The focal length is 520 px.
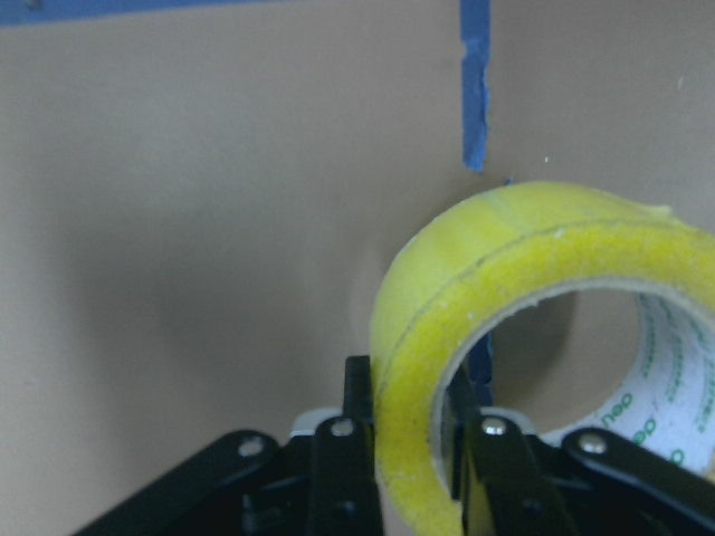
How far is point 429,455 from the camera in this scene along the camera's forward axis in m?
0.132

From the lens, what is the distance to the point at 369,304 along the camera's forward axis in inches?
7.02

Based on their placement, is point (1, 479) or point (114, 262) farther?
point (1, 479)

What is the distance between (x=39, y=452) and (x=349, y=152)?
156 millimetres

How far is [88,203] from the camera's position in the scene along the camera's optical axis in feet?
0.530

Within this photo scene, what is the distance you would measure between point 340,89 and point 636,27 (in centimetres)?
9.0

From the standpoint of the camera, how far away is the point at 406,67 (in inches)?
6.08

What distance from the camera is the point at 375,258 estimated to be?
17.3cm

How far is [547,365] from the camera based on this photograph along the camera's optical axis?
0.190 metres

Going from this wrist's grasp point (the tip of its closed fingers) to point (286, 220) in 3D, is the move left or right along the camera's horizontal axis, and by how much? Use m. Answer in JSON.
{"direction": "left", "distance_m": 0.037}

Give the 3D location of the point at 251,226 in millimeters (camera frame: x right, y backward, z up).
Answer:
(-37, -167, 13)

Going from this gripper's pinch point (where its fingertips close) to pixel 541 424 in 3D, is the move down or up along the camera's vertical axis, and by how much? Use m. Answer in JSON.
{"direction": "down", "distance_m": 0.022}

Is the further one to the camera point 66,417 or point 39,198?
point 66,417

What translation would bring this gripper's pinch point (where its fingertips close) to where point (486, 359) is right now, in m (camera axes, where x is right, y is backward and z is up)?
(0.031, -0.028, 0.005)

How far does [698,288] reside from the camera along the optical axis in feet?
0.386

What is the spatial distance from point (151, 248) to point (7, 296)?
0.051m

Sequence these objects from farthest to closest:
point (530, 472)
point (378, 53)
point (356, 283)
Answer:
point (356, 283) → point (378, 53) → point (530, 472)

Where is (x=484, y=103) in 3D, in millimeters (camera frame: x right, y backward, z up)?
(36, -159, 50)

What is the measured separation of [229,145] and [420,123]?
0.059 metres

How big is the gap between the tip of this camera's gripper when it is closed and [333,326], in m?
0.036

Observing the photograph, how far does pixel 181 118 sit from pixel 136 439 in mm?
116

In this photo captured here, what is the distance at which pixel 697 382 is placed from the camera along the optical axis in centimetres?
14.7

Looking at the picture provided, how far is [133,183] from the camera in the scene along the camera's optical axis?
16.0 centimetres

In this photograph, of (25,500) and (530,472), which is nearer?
(530,472)

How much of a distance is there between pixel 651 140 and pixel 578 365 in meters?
0.082

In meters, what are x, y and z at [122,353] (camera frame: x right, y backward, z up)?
(-0.083, -0.178, -0.030)

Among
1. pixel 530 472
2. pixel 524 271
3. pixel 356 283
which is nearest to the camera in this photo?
pixel 530 472
